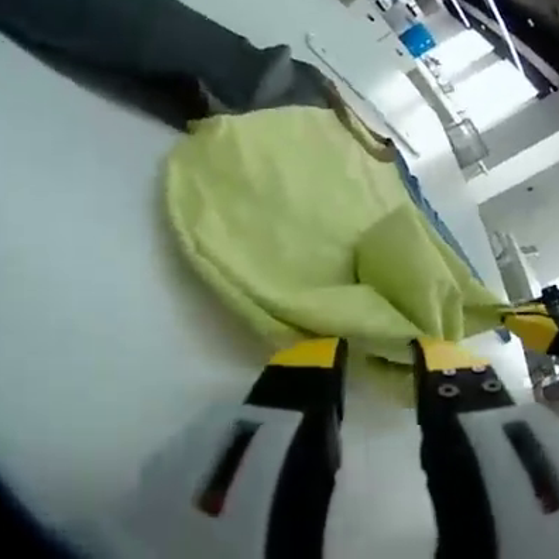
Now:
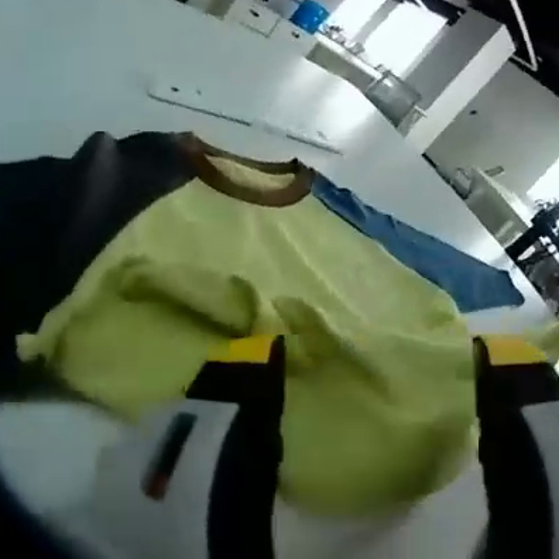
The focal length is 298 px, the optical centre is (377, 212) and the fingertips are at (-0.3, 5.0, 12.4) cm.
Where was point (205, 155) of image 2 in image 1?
[339, 100]
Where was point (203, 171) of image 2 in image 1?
[337, 109]
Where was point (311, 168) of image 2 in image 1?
[398, 150]
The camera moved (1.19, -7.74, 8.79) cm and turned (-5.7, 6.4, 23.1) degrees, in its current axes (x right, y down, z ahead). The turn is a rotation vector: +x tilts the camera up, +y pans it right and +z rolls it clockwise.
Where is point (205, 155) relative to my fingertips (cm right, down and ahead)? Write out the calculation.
Match in image 1: (339, 100)
Lens distortion: noticeable, but triangulation still works here
With the camera's turn undone = (339, 100) rotated by (5.7, -6.4, -23.1) degrees = (253, 95)
Disparity in y = 95 − 155 = -60 px
Pixels from centre = 95 − 212 = -117 px
Depth = (focal length × move down − pixels from centre × move ahead) ÷ disparity = (298 × (-7.74) − (-117) × 8.79) ÷ (-60) = (-2306.52 − (-1028.43)) ÷ (-60) = -1278.09 ÷ (-60) = 21.3 cm
Right of the camera ≈ -14.2 cm
Down from the camera ≈ -4.7 cm
From the fingertips = (right, down, depth) − fingertips = (-14.2, -4.7, 21.3) − (-0.3, 5.0, 12.4) = (-13.9, -9.7, 8.9) cm
Is that point where the fingertips would close? no
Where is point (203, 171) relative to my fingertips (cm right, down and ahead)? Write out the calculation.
Match in image 1: (337, 109)
Lens distortion: noticeable, but triangulation still works here
With the camera's turn undone = (337, 109) rotated by (5.7, -6.4, -23.1) degrees = (255, 105)
Disparity in y = 105 − 171 = -66 px
Pixels from centre = 105 − 212 = -107 px
Depth = (focal length × move down − pixels from centre × move ahead) ÷ disparity = (298 × (-7.74) − (-107) × 8.79) ÷ (-66) = (-2306.52 − (-940.53)) ÷ (-66) = -1365.99 ÷ (-66) = 20.7 cm
Right of the camera ≈ -13.8 cm
Down from the camera ≈ -3.3 cm
From the fingertips = (right, down, depth) − fingertips = (-13.8, -3.3, 20.7) − (-0.3, 5.0, 12.4) = (-13.5, -8.3, 8.3) cm
Is that point where the fingertips would close? no
